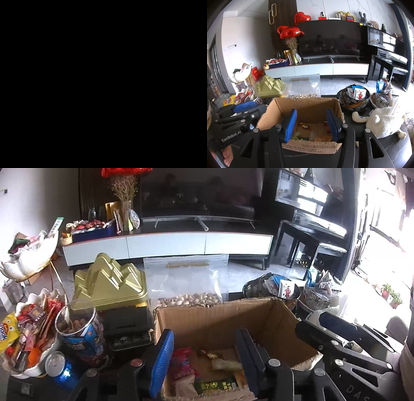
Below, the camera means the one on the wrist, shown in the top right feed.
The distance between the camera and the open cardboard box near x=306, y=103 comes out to 10.8 in.
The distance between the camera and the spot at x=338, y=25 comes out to 39.8 in.
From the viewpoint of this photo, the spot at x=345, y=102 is 15.2 in away.
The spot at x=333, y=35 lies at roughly 45.0 in from the camera.
